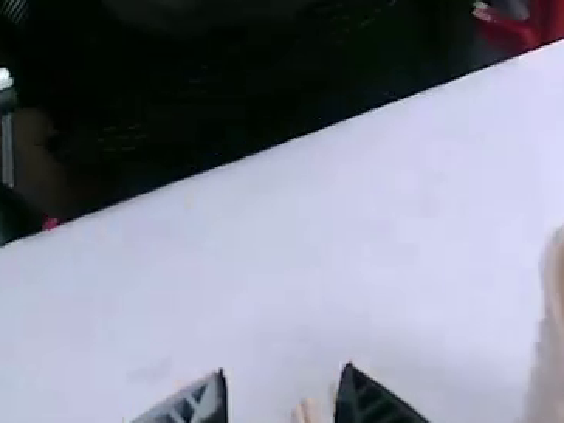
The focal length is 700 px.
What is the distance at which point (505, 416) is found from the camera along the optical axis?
1.016ft

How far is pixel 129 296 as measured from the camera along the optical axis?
371mm

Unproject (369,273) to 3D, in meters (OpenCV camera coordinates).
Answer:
(0.044, 0.031, 0.353)

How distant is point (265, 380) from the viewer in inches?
13.21

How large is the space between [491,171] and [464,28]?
0.288 metres

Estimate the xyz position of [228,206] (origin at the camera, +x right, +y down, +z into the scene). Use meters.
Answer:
(-0.030, -0.003, 0.389)

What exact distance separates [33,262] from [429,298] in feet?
0.715

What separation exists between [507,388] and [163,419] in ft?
0.772

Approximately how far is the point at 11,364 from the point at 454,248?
23.7cm

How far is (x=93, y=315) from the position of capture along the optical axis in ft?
1.210

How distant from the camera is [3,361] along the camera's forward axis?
1.200 ft

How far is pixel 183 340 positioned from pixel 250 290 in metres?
0.042

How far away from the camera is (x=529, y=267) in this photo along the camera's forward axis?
340 millimetres

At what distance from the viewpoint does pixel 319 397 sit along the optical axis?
1.073ft

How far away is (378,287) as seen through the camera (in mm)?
349

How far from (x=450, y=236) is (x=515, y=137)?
67 millimetres

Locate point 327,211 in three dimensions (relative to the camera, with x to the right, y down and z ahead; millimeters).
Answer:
(24, 0, 375)

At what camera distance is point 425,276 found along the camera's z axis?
34.7cm
